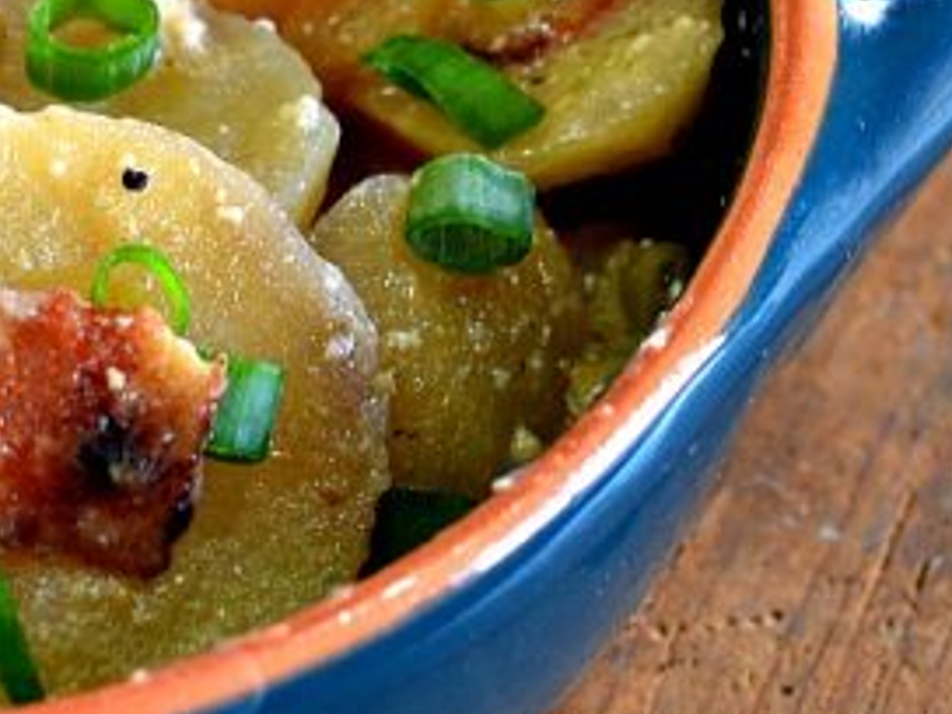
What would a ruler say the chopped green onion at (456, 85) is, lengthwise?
0.6 inches
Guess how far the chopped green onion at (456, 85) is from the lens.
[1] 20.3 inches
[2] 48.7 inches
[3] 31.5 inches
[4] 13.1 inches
4
